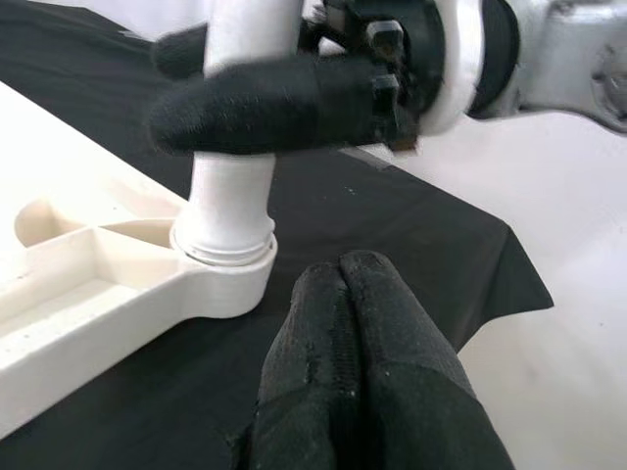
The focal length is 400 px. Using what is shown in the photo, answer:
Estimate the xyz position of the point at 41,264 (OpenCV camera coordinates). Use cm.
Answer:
(-12.1, 1.3, 17.2)

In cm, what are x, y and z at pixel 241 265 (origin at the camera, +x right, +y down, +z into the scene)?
(-3.6, 1.5, 19.0)

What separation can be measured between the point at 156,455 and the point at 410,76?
167 millimetres

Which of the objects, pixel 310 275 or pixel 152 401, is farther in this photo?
pixel 152 401

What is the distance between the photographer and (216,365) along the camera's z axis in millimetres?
189

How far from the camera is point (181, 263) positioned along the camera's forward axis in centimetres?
18.0

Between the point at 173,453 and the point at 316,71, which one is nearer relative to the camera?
the point at 316,71

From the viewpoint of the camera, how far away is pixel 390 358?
0.196ft

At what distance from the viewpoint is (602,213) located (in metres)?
0.457

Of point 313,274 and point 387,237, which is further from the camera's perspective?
point 387,237

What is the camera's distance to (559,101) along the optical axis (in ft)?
0.518

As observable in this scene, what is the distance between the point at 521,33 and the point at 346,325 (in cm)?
13.3

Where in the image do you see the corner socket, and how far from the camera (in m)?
[222, 264], 0.185 m

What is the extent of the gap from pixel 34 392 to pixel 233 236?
9.3 cm

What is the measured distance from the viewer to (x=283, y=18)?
132 mm

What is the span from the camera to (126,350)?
0.570 feet

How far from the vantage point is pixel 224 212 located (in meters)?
0.174

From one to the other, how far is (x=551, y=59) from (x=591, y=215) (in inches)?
15.52
